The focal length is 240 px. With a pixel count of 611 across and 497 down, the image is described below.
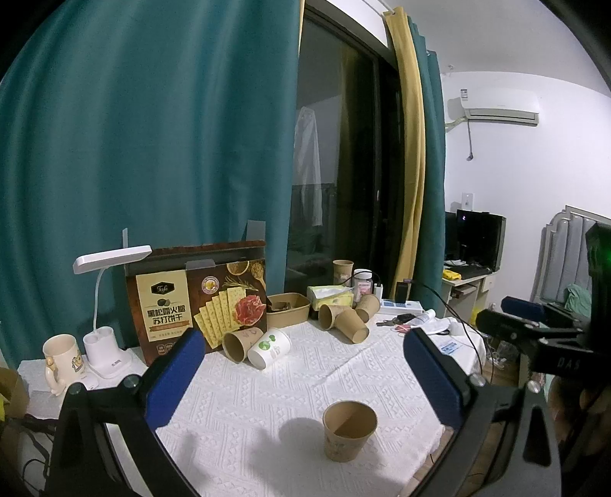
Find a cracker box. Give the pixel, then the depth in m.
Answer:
[198,295], 0.470 m

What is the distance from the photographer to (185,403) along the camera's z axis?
1.066 ft

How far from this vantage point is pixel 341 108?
55.41 inches

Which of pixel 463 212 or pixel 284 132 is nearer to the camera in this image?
pixel 284 132

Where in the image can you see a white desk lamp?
[103, 348]

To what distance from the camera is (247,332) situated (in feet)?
1.664

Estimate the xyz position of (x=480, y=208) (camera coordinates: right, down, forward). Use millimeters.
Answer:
(1583, -383, 1695)

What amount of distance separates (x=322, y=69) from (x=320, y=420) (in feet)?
5.920

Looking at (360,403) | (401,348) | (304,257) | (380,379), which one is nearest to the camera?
(360,403)

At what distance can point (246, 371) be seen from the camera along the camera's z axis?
0.451 m

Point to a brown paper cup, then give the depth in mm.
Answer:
(349,429), 279 mm

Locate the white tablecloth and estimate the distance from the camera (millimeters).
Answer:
[268,399], 374 millimeters

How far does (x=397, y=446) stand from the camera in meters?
0.254

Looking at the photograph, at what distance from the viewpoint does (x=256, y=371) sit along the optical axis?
0.455m

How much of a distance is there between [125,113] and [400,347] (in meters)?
0.907

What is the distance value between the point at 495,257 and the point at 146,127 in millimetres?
2163

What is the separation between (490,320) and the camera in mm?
143

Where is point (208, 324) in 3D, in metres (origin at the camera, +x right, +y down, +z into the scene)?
(-0.223, 0.174, 0.492)

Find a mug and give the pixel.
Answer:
(62, 354)

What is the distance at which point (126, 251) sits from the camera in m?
0.301

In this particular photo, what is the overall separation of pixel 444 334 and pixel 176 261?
73.4cm

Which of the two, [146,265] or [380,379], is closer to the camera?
[146,265]
